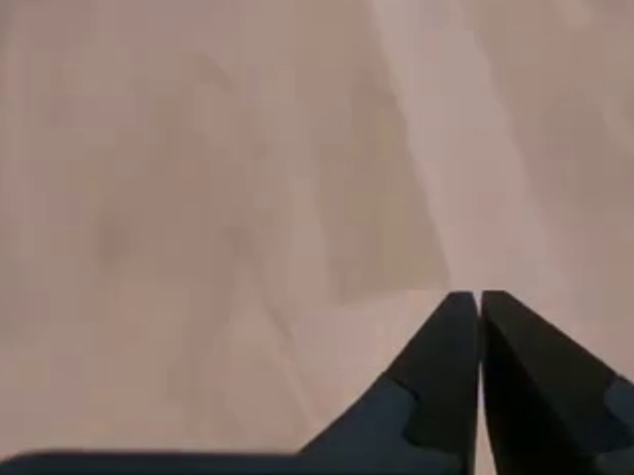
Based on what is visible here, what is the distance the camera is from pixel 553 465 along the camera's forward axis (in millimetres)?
66

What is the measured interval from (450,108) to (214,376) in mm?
156

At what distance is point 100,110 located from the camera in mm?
317

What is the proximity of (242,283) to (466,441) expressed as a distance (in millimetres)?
216

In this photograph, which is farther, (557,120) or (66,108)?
(66,108)

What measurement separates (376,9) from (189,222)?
14.4cm

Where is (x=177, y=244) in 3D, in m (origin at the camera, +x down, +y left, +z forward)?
(0.003, 0.056, 0.284)

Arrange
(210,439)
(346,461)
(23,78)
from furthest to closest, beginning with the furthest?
(23,78) → (210,439) → (346,461)

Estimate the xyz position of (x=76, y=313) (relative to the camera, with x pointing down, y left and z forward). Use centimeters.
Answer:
(3.0, 9.3, 27.6)

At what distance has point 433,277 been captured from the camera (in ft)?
0.870

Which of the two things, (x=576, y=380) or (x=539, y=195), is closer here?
(x=576, y=380)

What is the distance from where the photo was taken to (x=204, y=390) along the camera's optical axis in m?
0.257

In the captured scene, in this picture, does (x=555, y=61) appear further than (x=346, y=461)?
Yes

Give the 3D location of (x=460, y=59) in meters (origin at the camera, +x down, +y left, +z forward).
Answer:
(-0.087, -0.070, 0.310)

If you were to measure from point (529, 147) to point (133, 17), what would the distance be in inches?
8.16

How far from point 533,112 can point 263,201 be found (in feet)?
0.428

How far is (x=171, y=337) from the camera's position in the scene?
0.267m

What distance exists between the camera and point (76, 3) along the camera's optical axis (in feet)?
1.141

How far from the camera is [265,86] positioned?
1.032 feet

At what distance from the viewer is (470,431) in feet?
0.210

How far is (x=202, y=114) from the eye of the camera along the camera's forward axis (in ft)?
1.020

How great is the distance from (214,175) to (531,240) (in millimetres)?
140

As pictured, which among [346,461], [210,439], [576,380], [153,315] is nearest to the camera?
[346,461]
